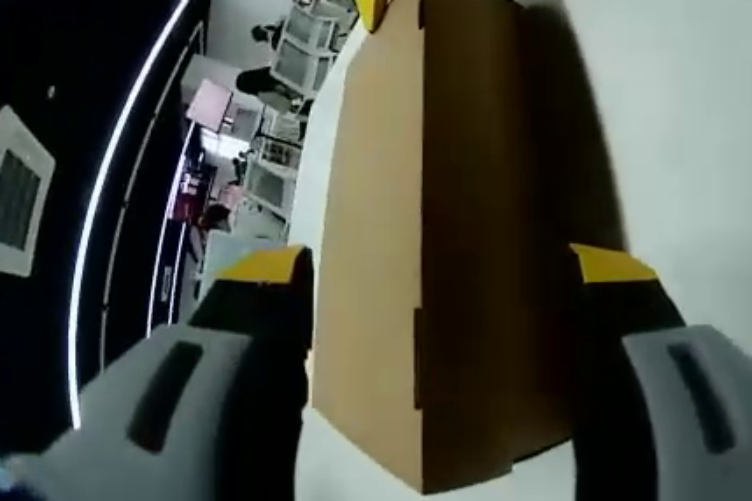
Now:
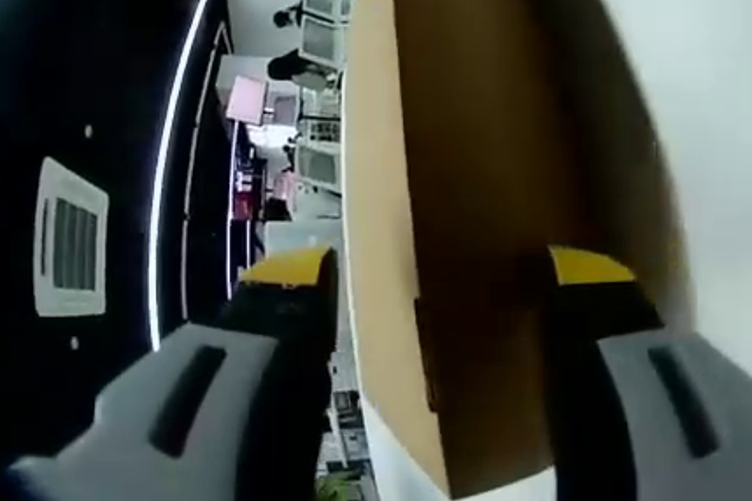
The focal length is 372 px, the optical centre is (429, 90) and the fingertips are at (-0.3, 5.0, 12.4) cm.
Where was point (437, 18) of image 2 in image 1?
[453, 81]
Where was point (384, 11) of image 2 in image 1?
[410, 63]
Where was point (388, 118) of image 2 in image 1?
[400, 159]
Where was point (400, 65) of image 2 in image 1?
[424, 113]
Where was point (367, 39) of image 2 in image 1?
[376, 81]
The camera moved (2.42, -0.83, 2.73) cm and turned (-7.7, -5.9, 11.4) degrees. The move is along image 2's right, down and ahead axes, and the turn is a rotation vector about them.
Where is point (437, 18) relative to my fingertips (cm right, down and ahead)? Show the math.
Same point in image 1: (453, 81)
Lens distortion: small
Without the rotation = (453, 81) rotated by (7.7, 5.9, -11.4) degrees = (485, 22)
Shift in x = 485 - 437 = 48 px
Pixels from centre = 485 - 429 = 56 px
Depth = (focal length × move right - pixels from centre × move ahead) / shift = (372 × 2.42 - 56 × 2.73) / 48 = (900.24 - 152.88) / 48 = 747.36 / 48 = 15.6 cm
Right of the camera = (x - centre x) × depth / focal length = (437 - 429) × 15.6 / 372 = 0.3 cm
Down from the camera = (y - centre y) × depth / focal length = (18 - 90) × 15.6 / 372 = -3.0 cm
From the fingertips = (right, down, depth) - fingertips = (0.3, -3.0, 15.6) - (-0.3, 5.0, 12.4) = (0.6, -8.0, 3.2) cm
Between the fingers? no
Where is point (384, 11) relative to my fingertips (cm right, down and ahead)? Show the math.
Same point in image 1: (410, 63)
Lens distortion: small
Without the rotation = (410, 63) rotated by (7.7, 5.9, -11.4) degrees = (438, 13)
Shift in x = 438 - 384 = 54 px
Pixels from centre = 438 - 429 = 9 px
Depth = (focal length × move right - pixels from centre × move ahead) / shift = (372 × 2.42 - 9 × 2.73) / 54 = (900.24 - 24.57) / 54 = 875.67 / 54 = 16.2 cm
Right of the camera = (x - centre x) × depth / focal length = (384 - 429) × 16.2 / 372 = -2.0 cm
Down from the camera = (y - centre y) × depth / focal length = (11 - 90) × 16.2 / 372 = -3.4 cm
From the fingertips = (right, down, depth) - fingertips = (-2.0, -3.4, 16.2) - (-0.3, 5.0, 12.4) = (-1.7, -8.4, 3.8) cm
Between the fingers? no
